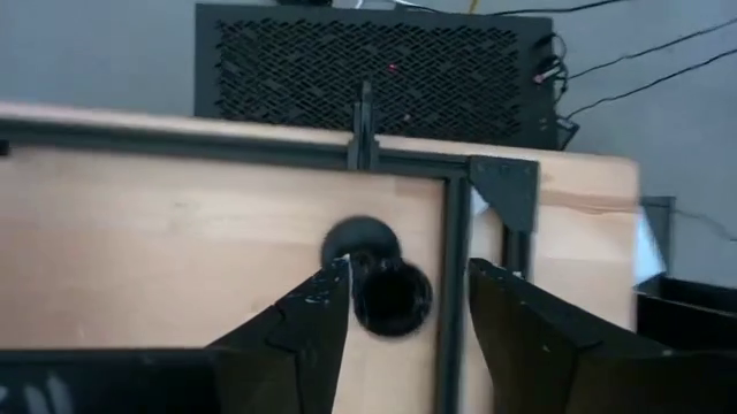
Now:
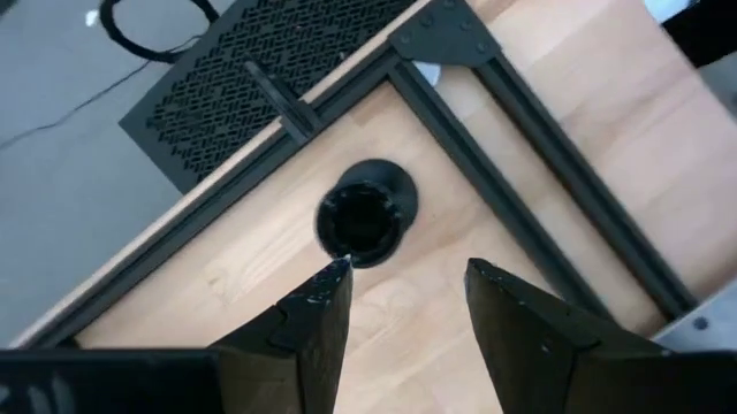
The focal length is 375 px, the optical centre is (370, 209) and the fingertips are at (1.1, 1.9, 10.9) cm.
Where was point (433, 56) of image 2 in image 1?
[489, 196]
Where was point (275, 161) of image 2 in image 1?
[313, 161]
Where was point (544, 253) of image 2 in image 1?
[447, 384]
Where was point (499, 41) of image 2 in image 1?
[535, 224]
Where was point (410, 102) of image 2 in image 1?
[447, 210]
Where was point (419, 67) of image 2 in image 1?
[473, 193]
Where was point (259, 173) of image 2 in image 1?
[294, 159]
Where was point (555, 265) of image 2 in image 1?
[448, 394]
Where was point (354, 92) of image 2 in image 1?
[415, 168]
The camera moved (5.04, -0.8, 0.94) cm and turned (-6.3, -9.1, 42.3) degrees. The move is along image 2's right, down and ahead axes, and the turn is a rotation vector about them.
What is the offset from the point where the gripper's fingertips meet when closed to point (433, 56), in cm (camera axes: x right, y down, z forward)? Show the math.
In image 1: (489, 196)
Lens distortion: small
Without the rotation = (489, 196) rotated by (6.3, 9.1, -42.3) degrees = (497, 50)
Shift in x = 497 − 433 = 64 px
Pixels from centre = 497 − 370 = 127 px
Depth = (focal length × move right − pixels from centre × move ahead) ÷ shift = (375 × 5.04 − 127 × 0.94) ÷ 64 = (1890 − 119.38) ÷ 64 = 1770.62 ÷ 64 = 27.7 cm
Right of the camera = (x − centre x) × depth ÷ focal length = (433 − 370) × 27.7 ÷ 375 = 4.7 cm
Down from the camera = (y − centre y) × depth ÷ focal length = (56 − 209) × 27.7 ÷ 375 = -11.3 cm
From the fingertips = (right, down, depth) − fingertips = (4.7, -11.3, 27.7) − (1.1, 1.9, 10.9) = (3.6, -13.2, 16.8) cm
If I closed now, would that point be between the fingertips? no
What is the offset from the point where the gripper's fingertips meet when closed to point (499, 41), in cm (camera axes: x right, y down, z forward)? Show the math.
In image 1: (535, 224)
Lens distortion: small
Without the rotation = (535, 224) rotated by (6.3, 9.1, -42.3) degrees = (558, 36)
Shift in x = 558 − 499 = 59 px
Pixels from centre = 558 − 370 = 188 px
Depth = (focal length × move right − pixels from centre × move ahead) ÷ shift = (375 × 5.04 − 188 × 0.94) ÷ 59 = (1890 − 176.72) ÷ 59 = 1713.28 ÷ 59 = 29.0 cm
Right of the camera = (x − centre x) × depth ÷ focal length = (499 − 370) × 29.0 ÷ 375 = 10.0 cm
Down from the camera = (y − centre y) × depth ÷ focal length = (41 − 209) × 29.0 ÷ 375 = -13.0 cm
From the fingertips = (right, down, depth) − fingertips = (10.0, -13.0, 29.0) − (1.1, 1.9, 10.9) = (8.9, -14.9, 18.1) cm
If I closed now, would that point be between the fingertips? no
